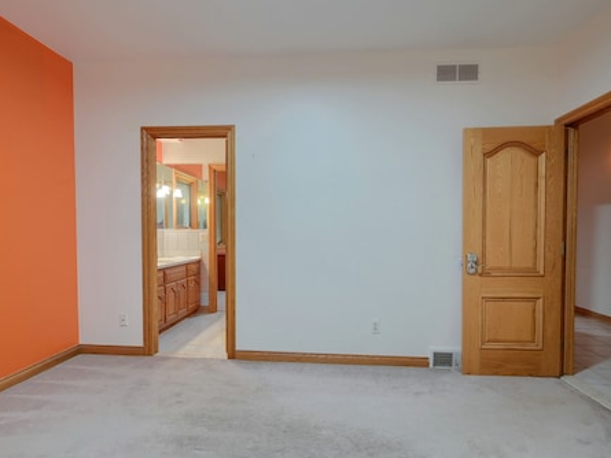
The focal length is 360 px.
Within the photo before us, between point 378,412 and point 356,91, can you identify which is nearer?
point 378,412

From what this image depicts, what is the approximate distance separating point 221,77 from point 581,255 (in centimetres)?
535

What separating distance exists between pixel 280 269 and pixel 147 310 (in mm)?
1346

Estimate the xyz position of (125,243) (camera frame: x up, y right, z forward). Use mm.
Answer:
(-142, -1735, 3402)

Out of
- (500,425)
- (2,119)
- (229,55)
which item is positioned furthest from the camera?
(229,55)

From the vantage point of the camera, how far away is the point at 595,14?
2.72 metres

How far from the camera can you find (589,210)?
5135 mm

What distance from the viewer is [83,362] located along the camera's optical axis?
125 inches

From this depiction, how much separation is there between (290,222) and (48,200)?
7.03 ft

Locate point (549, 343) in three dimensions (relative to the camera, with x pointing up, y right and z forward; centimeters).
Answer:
(-96, 203, 304)

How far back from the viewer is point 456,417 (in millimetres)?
2334

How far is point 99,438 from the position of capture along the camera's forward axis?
2.02 meters

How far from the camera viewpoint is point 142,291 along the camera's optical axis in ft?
11.1

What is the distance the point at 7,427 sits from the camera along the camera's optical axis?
2.11 m

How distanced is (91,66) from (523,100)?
13.0 ft

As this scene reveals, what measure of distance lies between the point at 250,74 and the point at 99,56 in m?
1.40

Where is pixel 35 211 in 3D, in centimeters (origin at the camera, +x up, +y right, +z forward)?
(14, -228, 296)

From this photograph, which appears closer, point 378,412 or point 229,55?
point 378,412

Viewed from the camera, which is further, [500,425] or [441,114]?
[441,114]

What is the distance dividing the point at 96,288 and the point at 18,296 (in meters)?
0.69

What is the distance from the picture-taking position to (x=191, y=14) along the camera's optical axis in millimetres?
2666

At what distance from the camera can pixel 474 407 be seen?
2467 millimetres

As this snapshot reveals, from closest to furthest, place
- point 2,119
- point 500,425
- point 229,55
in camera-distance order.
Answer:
point 500,425
point 2,119
point 229,55
